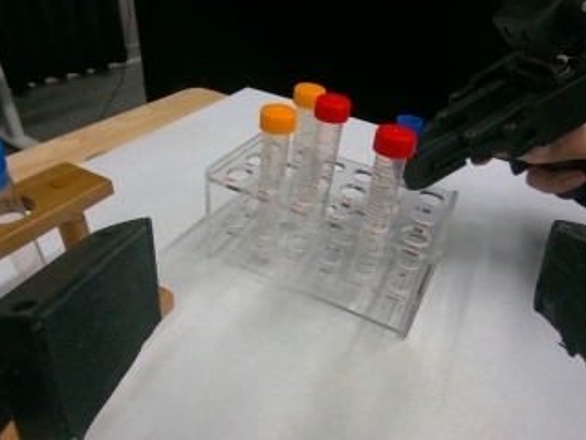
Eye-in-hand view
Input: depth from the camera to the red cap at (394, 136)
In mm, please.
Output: 200 mm
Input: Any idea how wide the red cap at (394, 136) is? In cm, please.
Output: 1.9 cm
